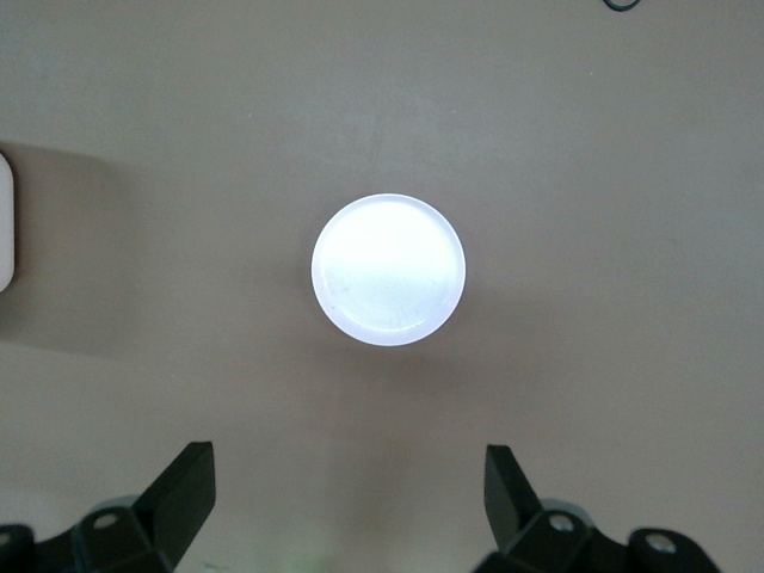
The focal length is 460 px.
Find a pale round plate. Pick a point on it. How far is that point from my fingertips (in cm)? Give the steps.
Where the fingertips would meet: pixel (354, 456), depth ≈ 16.4 cm
Pale round plate: pixel (388, 270), depth ≈ 57.0 cm
Ahead = object depth − fingertip depth = 57.0 − 16.4 = 40.6 cm
Right of the fingertips ≈ 1.5 cm
Down from the fingertips ≈ -8.2 cm
Distance = √(ahead² + right² + down²) = √(40.6² + 1.5² + (-8.2)²) = 41.4 cm
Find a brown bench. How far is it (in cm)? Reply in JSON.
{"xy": [621, 179], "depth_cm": 54.4}
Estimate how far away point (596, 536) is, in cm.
10.5
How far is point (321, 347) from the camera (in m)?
0.598
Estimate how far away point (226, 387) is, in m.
0.613
